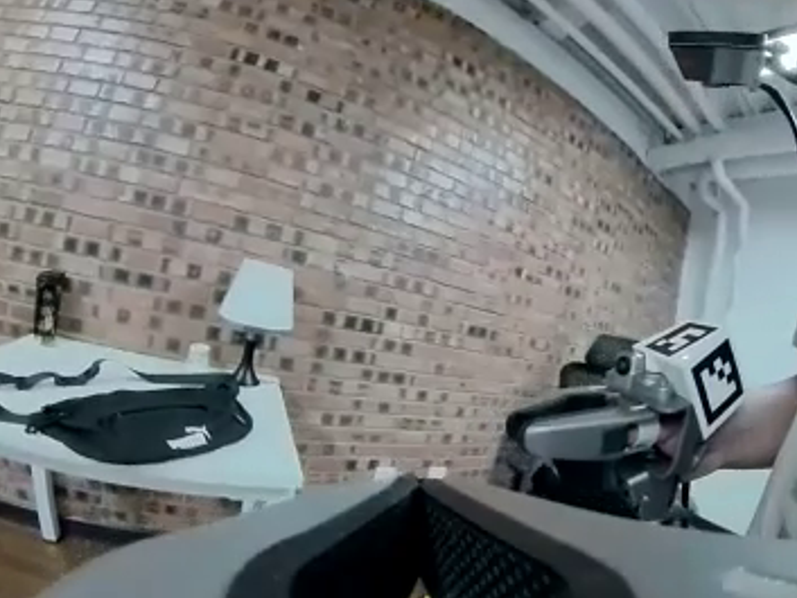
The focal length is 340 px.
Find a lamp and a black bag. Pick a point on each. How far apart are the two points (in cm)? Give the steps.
Lamp: at (258, 305), depth: about 86.9 cm
Black bag: at (197, 416), depth: about 58.4 cm
Difference in the image plane: about 22.3 cm
Depth difference = 86.9 - 58.4 = 28.5 cm
Straight-line distance = sqrt(difference in the image plane^2 + depth difference^2) = sqrt(22.3^2 + 28.5^2) = 36.2 cm
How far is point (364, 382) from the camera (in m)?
1.24
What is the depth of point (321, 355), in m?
1.16
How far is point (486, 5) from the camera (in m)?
1.24
